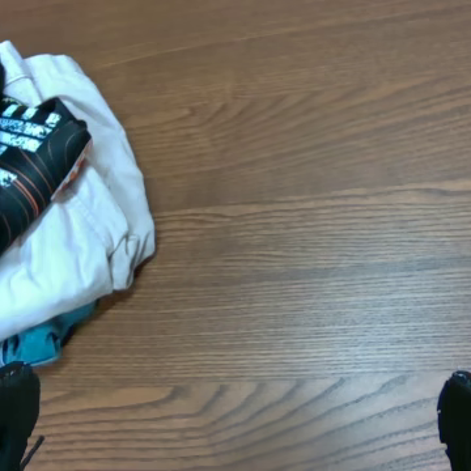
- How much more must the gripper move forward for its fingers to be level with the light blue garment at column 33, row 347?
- Roughly 18.5 cm
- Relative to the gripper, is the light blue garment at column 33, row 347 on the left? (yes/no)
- Yes
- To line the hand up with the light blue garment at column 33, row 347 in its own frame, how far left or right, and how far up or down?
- Left by 16.1 cm; down by 14.9 cm
